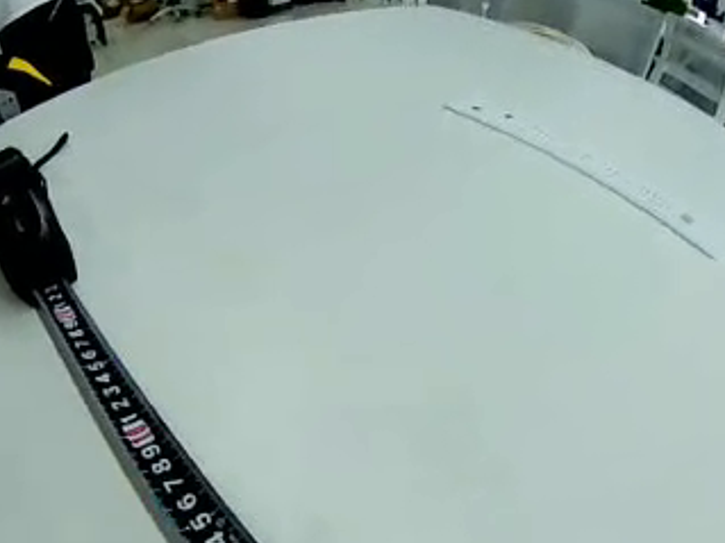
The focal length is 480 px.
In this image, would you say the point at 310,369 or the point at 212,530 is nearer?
the point at 212,530

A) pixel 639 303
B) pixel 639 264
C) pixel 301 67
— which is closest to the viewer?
pixel 639 303

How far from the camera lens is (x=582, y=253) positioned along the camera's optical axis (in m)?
0.311

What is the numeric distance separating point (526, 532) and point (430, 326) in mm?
114

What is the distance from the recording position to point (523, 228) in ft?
1.064

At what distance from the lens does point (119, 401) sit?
0.615ft

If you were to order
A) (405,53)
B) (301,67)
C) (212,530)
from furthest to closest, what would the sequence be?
(405,53)
(301,67)
(212,530)

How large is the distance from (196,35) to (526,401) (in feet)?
14.066

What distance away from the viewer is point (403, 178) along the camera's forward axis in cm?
35.9

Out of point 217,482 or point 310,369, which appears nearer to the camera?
point 217,482

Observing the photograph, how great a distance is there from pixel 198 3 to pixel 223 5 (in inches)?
16.55

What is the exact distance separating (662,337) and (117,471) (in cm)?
31.2

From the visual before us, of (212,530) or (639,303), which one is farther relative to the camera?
(639,303)

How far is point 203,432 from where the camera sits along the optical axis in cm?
19.1

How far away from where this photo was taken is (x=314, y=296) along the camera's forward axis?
10.17 inches

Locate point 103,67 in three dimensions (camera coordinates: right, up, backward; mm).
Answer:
(-1872, 1716, -3127)

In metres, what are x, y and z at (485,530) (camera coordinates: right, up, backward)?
(0.053, -0.099, -0.168)

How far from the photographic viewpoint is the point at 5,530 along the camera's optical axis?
0.143m

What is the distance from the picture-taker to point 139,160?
1.239 ft

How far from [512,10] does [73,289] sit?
1.242 meters

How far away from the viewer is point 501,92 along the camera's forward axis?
54.4 centimetres

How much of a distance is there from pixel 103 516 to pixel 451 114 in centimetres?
45.0

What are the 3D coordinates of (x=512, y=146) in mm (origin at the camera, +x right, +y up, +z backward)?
(139, 120, -423)
